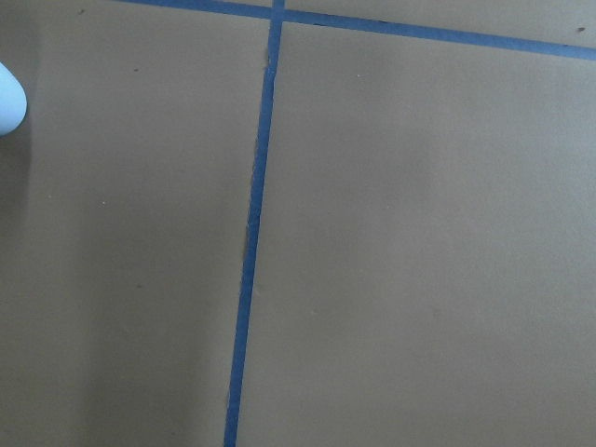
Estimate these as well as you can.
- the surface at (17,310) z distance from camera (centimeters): 35
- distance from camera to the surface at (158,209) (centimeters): 35
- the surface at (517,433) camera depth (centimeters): 36
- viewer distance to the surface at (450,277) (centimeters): 36
